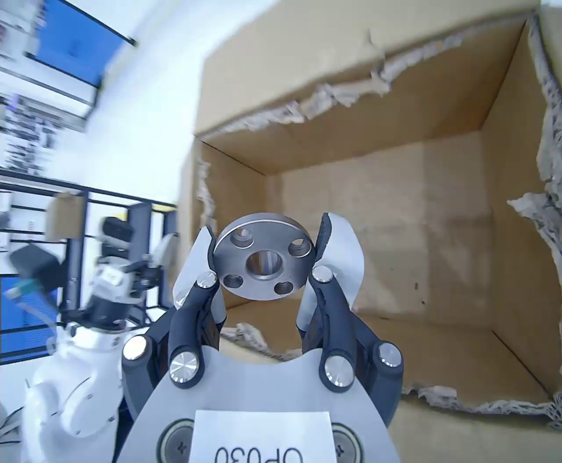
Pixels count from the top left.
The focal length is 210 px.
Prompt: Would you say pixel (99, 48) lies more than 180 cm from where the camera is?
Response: yes

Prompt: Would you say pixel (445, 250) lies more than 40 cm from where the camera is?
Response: no

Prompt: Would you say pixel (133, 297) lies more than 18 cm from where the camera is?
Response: yes

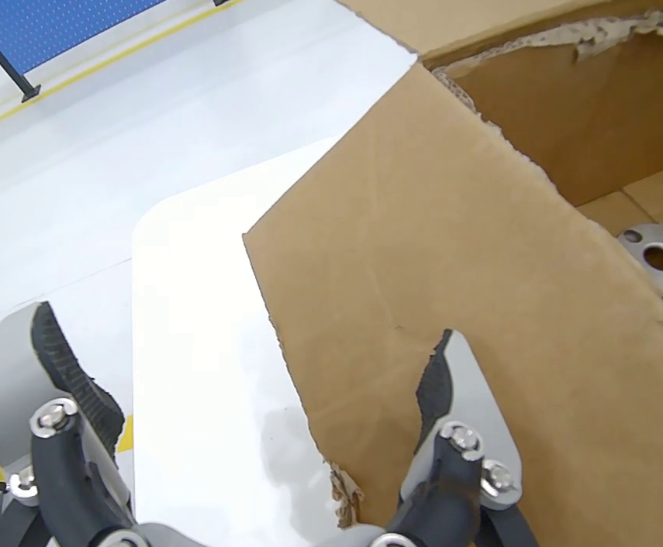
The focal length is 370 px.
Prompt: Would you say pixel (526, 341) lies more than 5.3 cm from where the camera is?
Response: yes

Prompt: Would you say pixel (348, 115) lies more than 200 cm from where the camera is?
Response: no

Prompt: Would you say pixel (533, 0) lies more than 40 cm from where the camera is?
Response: no

